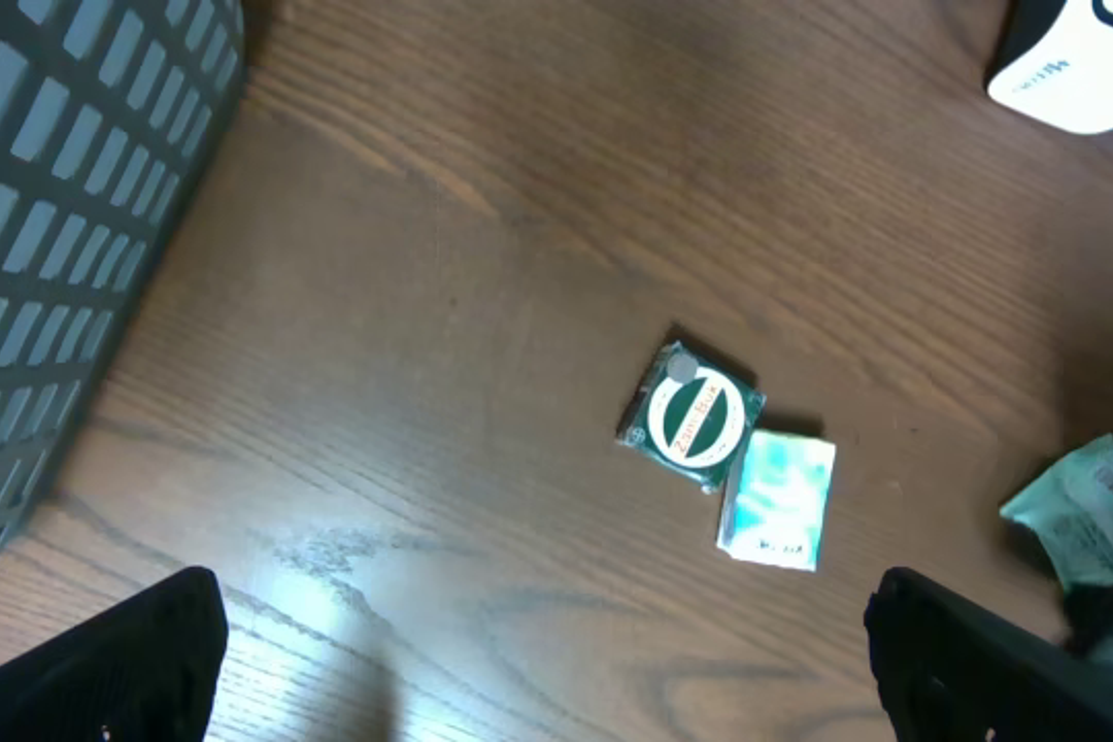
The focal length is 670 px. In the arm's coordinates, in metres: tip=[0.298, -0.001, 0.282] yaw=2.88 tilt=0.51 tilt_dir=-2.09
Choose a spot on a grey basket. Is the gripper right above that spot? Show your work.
Grey basket: pixel (56, 102)
Spot straight below the gripper: (466, 449)
Error right in the picture ≈ -0.138 m
Error up in the picture ≈ 0.122 m
Picture right, in the arm's axes = (cos(yaw), sin(yaw)) = (cos(2.88), sin(2.88)) = (-0.966, 0.259)
Picture up, in the arm's axes = (-sin(yaw), cos(yaw)) = (-0.259, -0.966)
Move = error right × picture right + error up × picture up = -0.138 × (-0.966, 0.259) + 0.122 × (-0.259, -0.966) = (0.102, -0.154) m
New position = tip + move = (0.298, -0.001) + (0.102, -0.154) = (0.400, -0.155) m
Distance to move = √(0.102² + (-0.154)²) = 0.185 m
Lined up (within 0.02 m)? 0.185 ≥ 0.02, so no
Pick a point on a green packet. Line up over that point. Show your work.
Green packet: pixel (689, 419)
Spot straight below the gripper: (466, 449)
Error right in the picture ≈ 0.123 m
Error up in the picture ≈ 0.019 m
Picture right, in the arm's axes = (cos(yaw), sin(yaw)) = (cos(2.88), sin(2.88)) = (-0.966, 0.259)
Picture up, in the arm's axes = (-sin(yaw), cos(yaw)) = (-0.259, -0.966)
Move = error right × picture right + error up × picture up = 0.123 × (-0.966, 0.259) + 0.019 × (-0.259, -0.966) = (-0.124, 0.014) m
New position = tip + move = (0.298, -0.001) + (-0.124, 0.014) = (0.174, 0.013) m
Distance to move = √((-0.124)² + 0.014²) = 0.125 m
Lined up before the move (within 0.02 m)? 0.125 ≥ 0.02, so no
